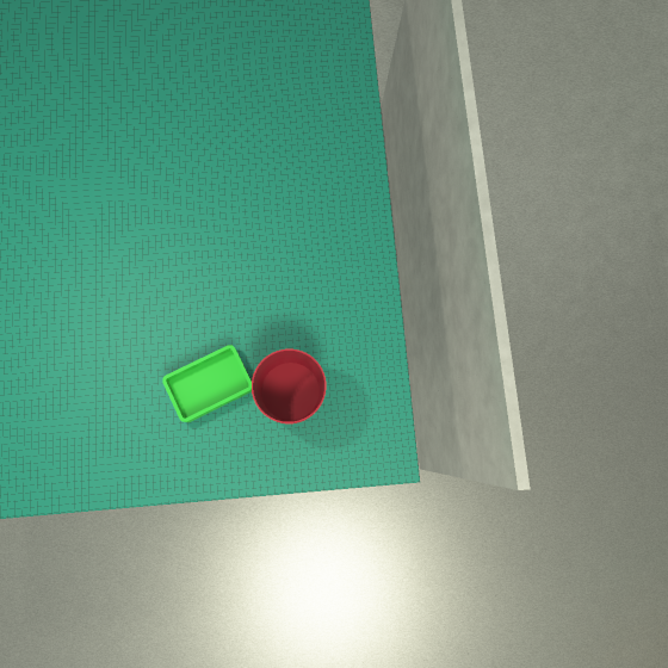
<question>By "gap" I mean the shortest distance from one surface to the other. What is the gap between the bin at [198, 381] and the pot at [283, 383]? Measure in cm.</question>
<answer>0.9 centimetres</answer>
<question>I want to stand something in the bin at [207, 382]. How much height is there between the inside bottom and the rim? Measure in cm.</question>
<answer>2.6 centimetres</answer>
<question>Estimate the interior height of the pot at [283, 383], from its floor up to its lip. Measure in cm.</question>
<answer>10.6 centimetres</answer>
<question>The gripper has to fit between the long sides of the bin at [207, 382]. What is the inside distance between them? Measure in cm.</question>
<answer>8.4 centimetres</answer>
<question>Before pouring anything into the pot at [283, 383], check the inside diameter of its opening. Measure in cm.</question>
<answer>12.7 centimetres</answer>
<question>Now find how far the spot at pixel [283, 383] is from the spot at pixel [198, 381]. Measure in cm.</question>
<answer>16.3 centimetres</answer>
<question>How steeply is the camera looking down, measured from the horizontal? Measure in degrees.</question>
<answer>79 degrees</answer>
